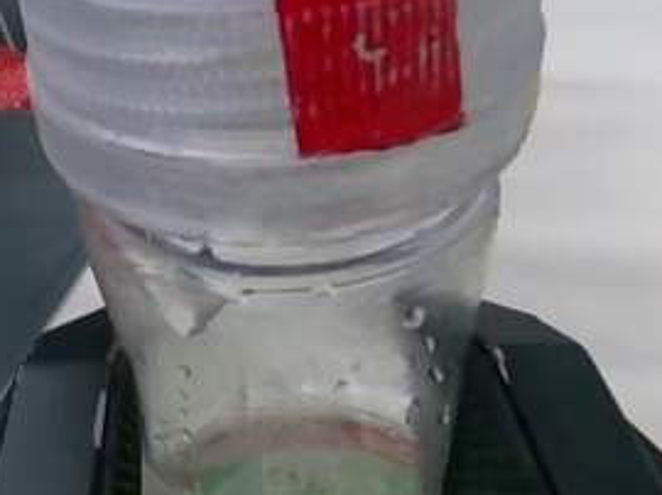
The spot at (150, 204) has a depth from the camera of 6.3 centimetres.
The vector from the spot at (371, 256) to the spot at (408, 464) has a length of 2.3 centimetres.
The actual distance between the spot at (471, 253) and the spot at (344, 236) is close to 1.3 centimetres.
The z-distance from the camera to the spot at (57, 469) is 6.4 centimetres.
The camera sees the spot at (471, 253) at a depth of 7.3 centimetres.
